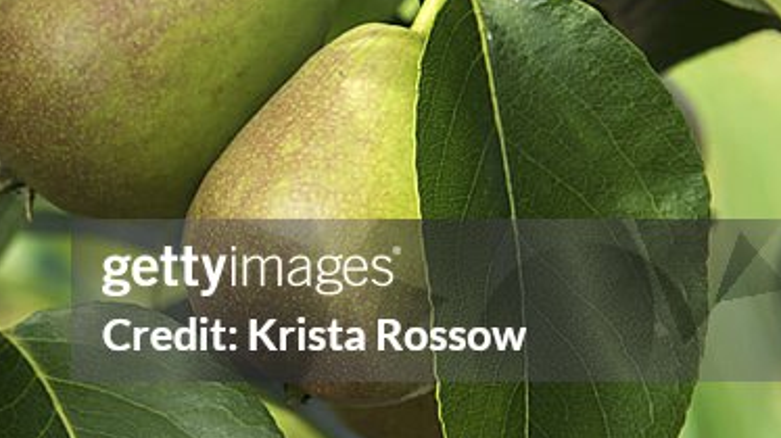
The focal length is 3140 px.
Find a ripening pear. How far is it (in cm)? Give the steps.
Position in the image: (333, 209)
Edges: (320, 51), (360, 426)
Size in pixels = √((360 − 320)² + (426 − 51)²) = 377 px
Physical size ≈ 6.0 cm
Depth = focal length × physical size / size in pixels = 3140 × 6.0 / 377 = 50.0 cm
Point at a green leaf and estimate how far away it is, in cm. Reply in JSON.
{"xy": [619, 372], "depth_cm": 49.9}
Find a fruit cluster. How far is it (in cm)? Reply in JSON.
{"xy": [203, 103], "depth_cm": 51.9}
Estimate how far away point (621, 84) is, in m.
0.506
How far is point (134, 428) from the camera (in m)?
0.533
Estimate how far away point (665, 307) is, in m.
0.502
